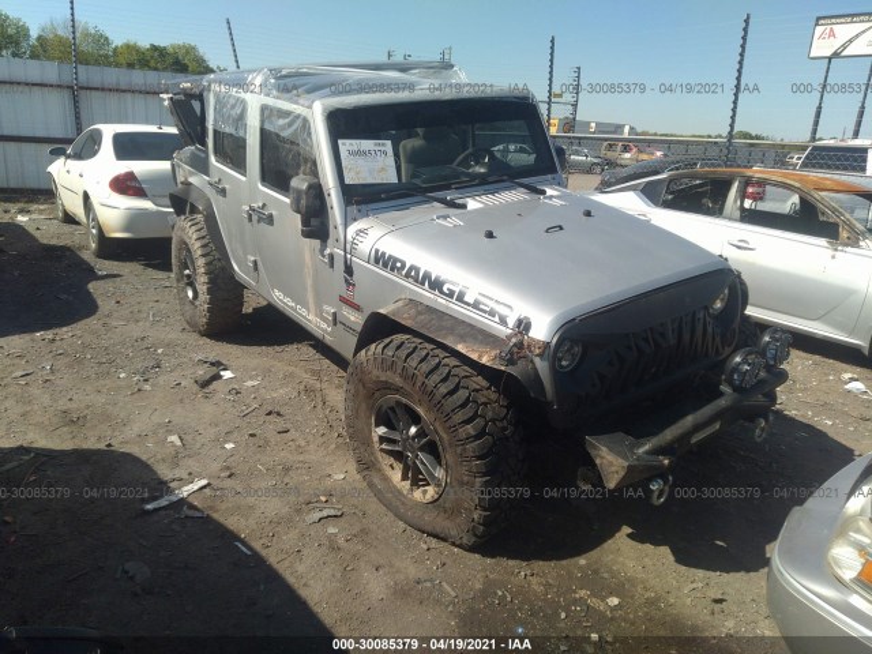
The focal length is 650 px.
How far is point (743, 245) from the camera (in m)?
6.035
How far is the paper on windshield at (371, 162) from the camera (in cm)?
385.9
